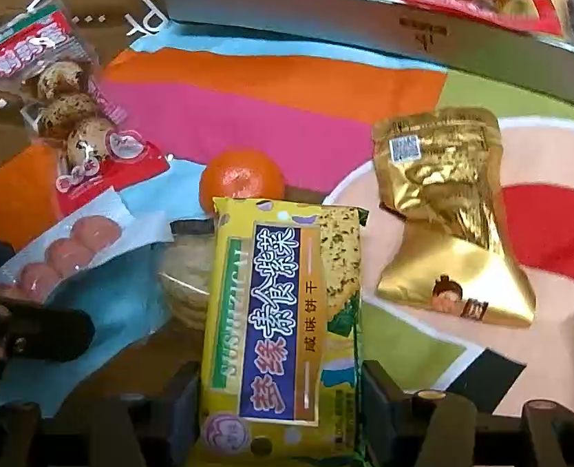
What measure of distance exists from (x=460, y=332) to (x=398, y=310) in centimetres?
2.6

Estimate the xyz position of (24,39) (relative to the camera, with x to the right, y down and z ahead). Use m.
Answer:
(-0.158, -0.119, 0.264)

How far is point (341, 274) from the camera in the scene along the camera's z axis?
0.486 feet

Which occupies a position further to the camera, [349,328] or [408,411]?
[349,328]

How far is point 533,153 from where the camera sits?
217 mm

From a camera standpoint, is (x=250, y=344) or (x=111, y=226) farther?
(x=111, y=226)

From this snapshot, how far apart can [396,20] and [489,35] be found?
47 mm

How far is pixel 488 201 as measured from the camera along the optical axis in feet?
0.682

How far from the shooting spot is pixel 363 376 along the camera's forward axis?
0.413 ft

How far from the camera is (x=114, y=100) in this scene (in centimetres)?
26.0

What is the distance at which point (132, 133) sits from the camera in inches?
9.80

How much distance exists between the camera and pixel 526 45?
20.6 centimetres

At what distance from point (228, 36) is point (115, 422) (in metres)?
0.273

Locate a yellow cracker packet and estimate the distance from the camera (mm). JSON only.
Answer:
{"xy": [282, 332], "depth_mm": 137}

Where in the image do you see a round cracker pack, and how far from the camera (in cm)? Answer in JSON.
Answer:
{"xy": [190, 279], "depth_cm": 18.1}

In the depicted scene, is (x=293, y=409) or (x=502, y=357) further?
(x=502, y=357)

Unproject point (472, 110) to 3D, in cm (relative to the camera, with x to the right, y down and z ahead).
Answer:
(8.8, -5.9, 22.6)

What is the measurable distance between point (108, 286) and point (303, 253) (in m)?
0.078

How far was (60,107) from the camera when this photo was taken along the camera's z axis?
0.242 m
